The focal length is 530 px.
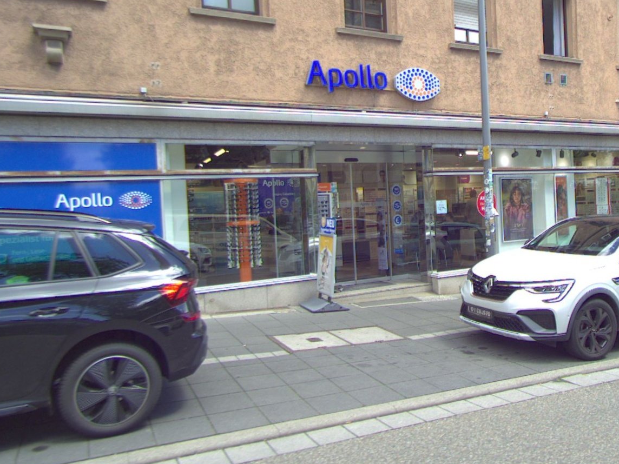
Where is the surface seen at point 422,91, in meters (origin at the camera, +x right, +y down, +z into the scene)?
(2.16, -2.58, 9.85)

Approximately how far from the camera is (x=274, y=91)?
351 inches

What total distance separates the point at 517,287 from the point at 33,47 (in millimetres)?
6954

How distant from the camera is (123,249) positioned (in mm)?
4208

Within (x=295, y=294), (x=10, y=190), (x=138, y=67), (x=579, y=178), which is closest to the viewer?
(x=10, y=190)

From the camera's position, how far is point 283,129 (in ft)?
29.5

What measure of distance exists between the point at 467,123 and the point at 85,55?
257 inches

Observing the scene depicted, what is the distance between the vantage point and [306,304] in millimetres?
8904

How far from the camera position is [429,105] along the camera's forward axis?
10079 mm

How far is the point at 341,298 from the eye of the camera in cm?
946

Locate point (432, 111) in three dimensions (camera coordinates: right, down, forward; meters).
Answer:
(2.34, -2.19, 9.81)

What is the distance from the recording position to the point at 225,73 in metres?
8.64

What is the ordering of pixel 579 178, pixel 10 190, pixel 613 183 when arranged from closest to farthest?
pixel 10 190
pixel 613 183
pixel 579 178

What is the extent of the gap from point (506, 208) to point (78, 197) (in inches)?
330

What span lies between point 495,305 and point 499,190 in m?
6.36

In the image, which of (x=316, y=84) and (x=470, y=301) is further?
(x=316, y=84)

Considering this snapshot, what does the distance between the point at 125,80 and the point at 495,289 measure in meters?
5.91

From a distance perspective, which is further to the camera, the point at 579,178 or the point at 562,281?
the point at 579,178

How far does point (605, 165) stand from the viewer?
11923 millimetres

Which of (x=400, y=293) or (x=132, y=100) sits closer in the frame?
(x=132, y=100)

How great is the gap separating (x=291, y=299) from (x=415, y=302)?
81.4 inches

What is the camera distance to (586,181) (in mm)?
15148

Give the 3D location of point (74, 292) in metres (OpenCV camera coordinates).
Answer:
(-1.56, 0.39, 3.94)
